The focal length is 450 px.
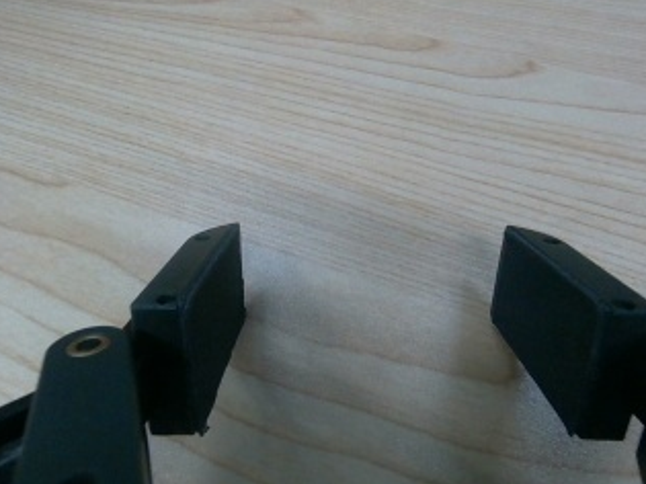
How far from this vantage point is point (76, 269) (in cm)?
11.8

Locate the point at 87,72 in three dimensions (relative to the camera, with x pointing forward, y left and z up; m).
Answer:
(0.154, 0.082, 0.059)

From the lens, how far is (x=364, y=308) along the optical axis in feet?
0.367

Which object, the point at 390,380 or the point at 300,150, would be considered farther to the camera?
the point at 300,150

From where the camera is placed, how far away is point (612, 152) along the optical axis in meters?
0.134

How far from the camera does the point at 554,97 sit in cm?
14.6

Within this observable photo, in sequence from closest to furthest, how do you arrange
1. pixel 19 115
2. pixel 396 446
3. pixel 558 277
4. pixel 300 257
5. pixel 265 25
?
pixel 558 277 < pixel 396 446 < pixel 300 257 < pixel 19 115 < pixel 265 25

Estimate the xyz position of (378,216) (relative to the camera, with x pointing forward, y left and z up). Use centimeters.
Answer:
(12.5, -1.6, 0.7)

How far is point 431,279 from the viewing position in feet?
0.379

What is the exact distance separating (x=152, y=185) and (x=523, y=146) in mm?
113

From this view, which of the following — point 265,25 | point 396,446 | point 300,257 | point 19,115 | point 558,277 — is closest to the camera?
point 558,277

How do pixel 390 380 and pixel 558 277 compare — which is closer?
pixel 558 277

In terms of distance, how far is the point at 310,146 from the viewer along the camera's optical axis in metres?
0.137

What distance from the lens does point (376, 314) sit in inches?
4.38

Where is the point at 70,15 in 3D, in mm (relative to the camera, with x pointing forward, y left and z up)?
(170, 97, 87)

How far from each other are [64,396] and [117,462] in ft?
0.046

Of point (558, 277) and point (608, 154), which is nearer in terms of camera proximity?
point (558, 277)

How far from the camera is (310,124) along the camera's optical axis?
0.141 metres

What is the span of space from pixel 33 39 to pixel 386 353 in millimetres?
169

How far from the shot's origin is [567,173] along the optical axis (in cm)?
13.1

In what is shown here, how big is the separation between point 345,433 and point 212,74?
121 millimetres

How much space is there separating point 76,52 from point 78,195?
0.213ft

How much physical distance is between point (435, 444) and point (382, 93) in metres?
0.106
